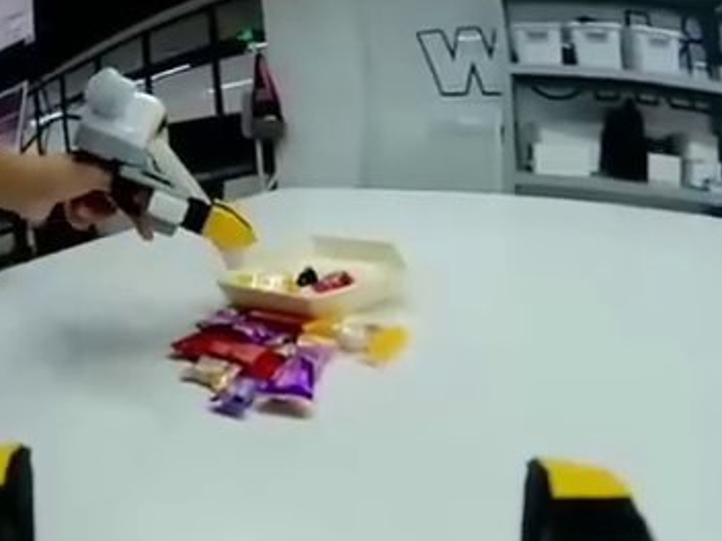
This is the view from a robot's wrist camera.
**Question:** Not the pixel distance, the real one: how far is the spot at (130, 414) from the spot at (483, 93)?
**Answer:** 8.8 feet

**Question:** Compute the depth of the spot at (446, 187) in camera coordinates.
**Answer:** 4.2 feet

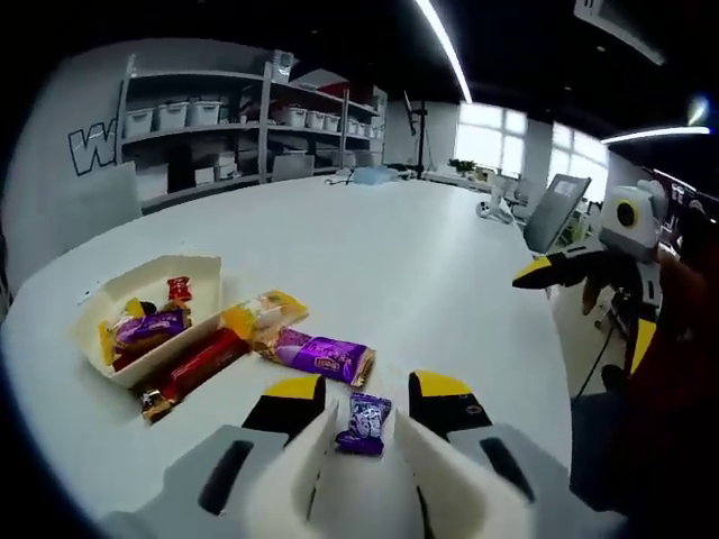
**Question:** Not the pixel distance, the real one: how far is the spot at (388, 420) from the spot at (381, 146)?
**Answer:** 16.4 feet

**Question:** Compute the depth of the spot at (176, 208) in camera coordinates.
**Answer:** 2.2 feet

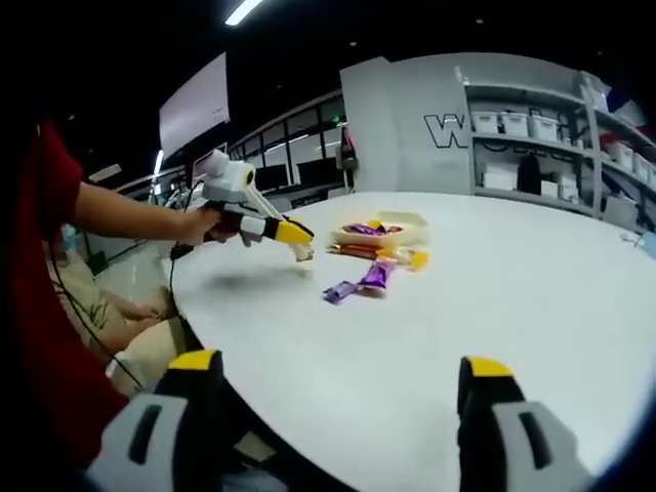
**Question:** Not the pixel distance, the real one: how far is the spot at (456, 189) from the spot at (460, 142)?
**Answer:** 5.3 feet

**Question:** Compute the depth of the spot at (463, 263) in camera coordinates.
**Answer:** 1.0 feet

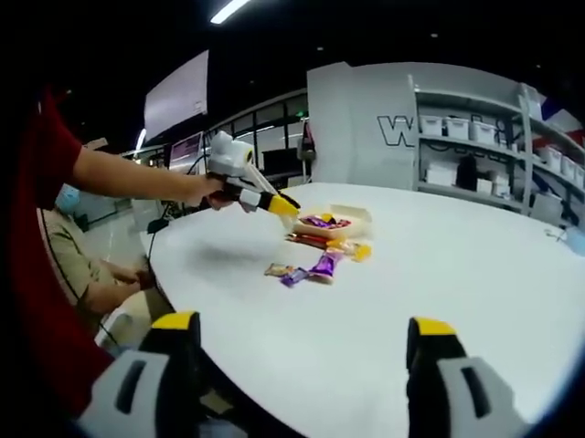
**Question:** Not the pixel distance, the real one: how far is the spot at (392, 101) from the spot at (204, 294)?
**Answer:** 9.6 feet

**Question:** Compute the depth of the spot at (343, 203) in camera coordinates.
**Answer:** 2.4 feet

